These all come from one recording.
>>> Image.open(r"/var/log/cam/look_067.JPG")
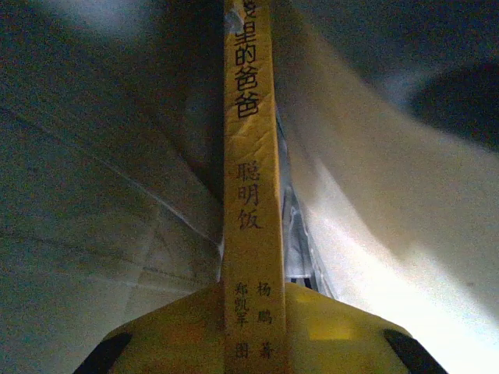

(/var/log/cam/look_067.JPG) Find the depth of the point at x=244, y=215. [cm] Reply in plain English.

Around 6.8 cm.

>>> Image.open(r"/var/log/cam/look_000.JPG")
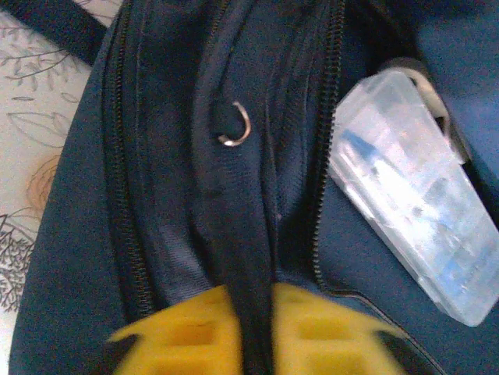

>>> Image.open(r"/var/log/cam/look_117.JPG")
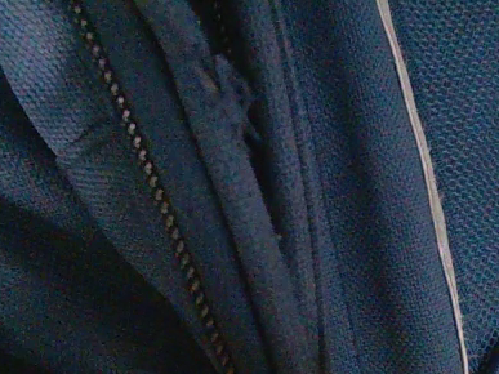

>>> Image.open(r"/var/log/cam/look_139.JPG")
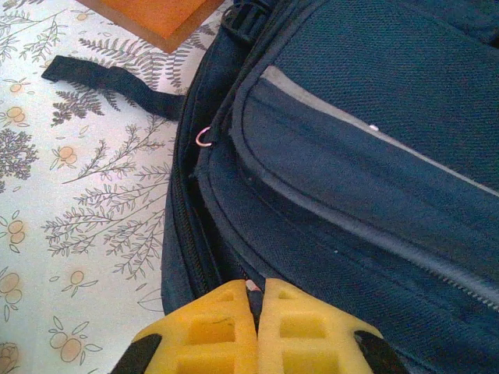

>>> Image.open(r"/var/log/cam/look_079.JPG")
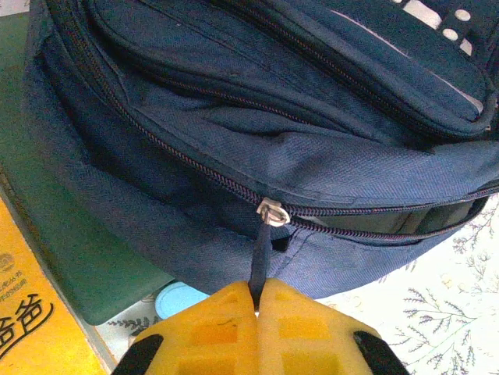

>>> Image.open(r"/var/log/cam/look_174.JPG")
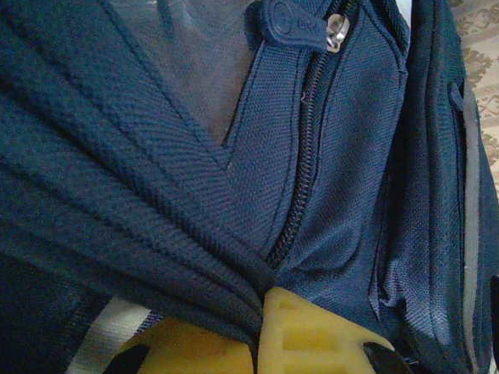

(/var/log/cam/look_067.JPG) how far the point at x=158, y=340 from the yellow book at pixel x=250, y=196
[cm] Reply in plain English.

The distance is about 3.6 cm.

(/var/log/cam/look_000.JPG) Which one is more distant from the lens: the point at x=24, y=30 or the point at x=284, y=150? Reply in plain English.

That's the point at x=24, y=30.

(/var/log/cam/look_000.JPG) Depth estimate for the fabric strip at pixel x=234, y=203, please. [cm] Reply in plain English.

8.1 cm or so.

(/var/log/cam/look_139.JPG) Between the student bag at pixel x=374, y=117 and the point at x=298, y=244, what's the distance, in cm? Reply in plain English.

About 7.3 cm.

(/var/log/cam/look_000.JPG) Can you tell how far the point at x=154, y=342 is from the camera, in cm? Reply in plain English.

It's roughly 6.2 cm from the lens.

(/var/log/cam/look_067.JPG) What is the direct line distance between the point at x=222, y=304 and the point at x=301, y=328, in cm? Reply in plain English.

I'd say 2.2 cm.

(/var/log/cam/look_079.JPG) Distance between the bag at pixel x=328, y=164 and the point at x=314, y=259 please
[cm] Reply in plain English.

About 4.7 cm apart.

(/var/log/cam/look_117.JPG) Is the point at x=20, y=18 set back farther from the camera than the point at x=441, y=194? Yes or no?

no

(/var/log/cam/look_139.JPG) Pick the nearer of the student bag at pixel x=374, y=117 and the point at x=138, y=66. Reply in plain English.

The closer one is the student bag at pixel x=374, y=117.

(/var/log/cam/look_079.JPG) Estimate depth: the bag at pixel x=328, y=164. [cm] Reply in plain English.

Estimated at 11.3 cm.

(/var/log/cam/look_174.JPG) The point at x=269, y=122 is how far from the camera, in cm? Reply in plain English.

Close to 11.7 cm.

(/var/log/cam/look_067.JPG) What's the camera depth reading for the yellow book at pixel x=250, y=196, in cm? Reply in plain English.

The camera is 7.0 cm from the yellow book at pixel x=250, y=196.

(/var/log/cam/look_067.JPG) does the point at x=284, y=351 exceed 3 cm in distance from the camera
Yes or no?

yes

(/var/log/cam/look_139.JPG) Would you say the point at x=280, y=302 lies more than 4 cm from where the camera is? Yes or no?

yes

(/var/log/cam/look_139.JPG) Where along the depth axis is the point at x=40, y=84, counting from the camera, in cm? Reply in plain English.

Looks like 25.0 cm.

